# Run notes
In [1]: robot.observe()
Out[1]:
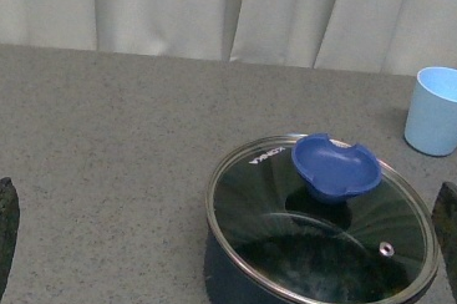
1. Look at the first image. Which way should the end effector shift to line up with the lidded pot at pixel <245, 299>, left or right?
right
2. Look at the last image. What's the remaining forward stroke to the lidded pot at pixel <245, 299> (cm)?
14.5cm
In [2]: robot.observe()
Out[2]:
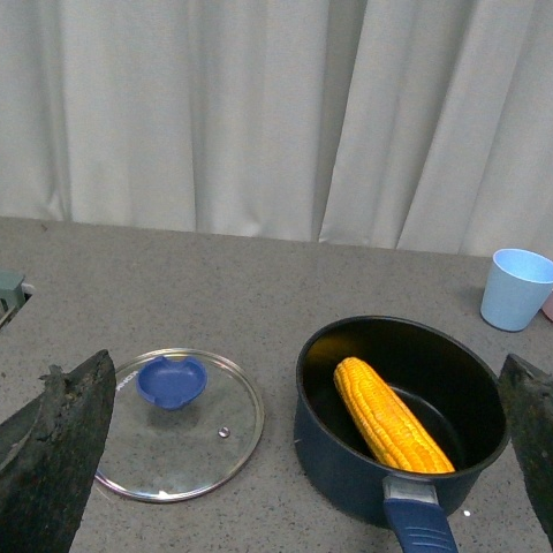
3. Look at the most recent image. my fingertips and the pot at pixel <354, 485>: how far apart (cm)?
27.0cm
